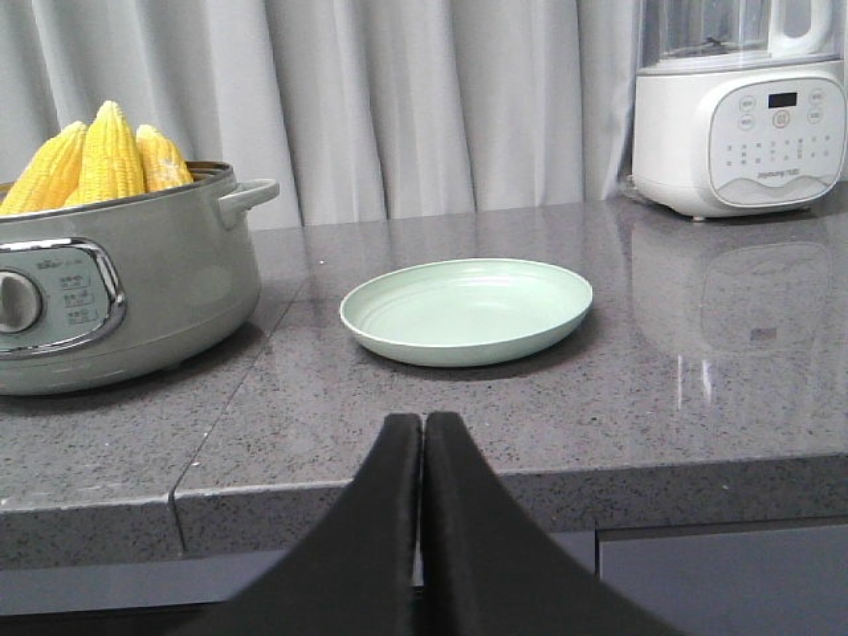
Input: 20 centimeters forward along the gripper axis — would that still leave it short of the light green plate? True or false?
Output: true
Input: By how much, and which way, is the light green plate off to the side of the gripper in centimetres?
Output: right: 4.5 centimeters
